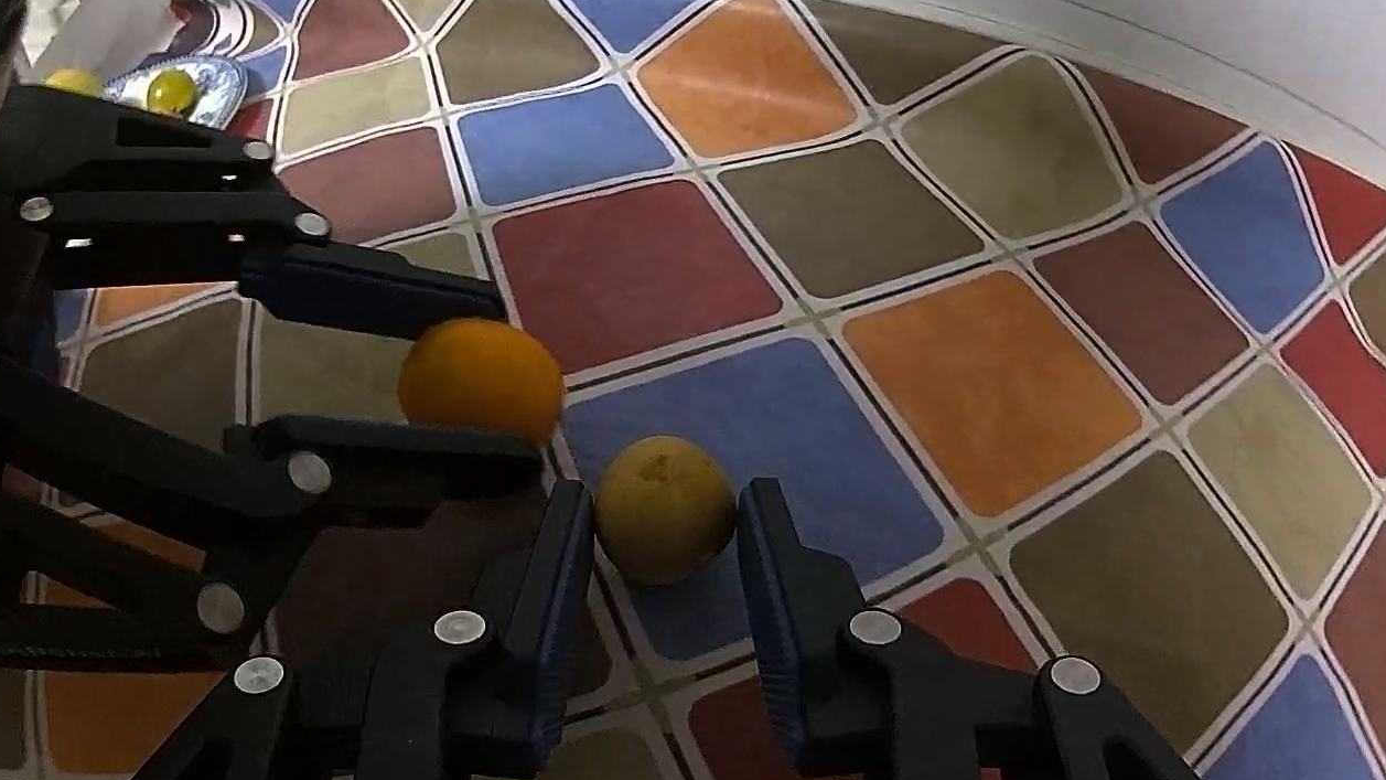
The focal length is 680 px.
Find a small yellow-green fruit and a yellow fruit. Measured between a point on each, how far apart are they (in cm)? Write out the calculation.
Small yellow-green fruit: at (173, 86), depth ≈ 26.2 cm
Yellow fruit: at (664, 500), depth ≈ 10.9 cm
Gap in the image plane ≈ 28.6 cm
Depth gap = 26.2 − 10.9 = 15.3 cm
Distance = √(gap in the image plane² + depth gap²) = √(28.6² + 15.3²) = 32.4 cm
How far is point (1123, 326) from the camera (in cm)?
17.7
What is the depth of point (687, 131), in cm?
24.4
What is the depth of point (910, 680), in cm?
6.6
